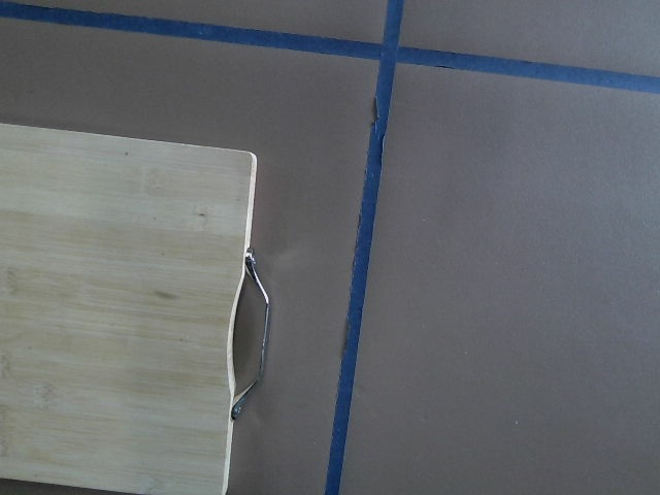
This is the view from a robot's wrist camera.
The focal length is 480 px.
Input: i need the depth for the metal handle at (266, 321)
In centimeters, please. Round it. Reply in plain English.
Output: The z-distance from the camera to the metal handle at (266, 321) is 33 centimeters.
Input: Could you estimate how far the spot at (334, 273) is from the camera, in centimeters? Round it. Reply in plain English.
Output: From where the picture was taken, the spot at (334, 273) is about 32 centimeters away.
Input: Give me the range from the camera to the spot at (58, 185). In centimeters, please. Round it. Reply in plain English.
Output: The depth of the spot at (58, 185) is 30 centimeters.
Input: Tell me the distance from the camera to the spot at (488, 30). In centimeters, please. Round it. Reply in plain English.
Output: The distance from the camera to the spot at (488, 30) is 31 centimeters.
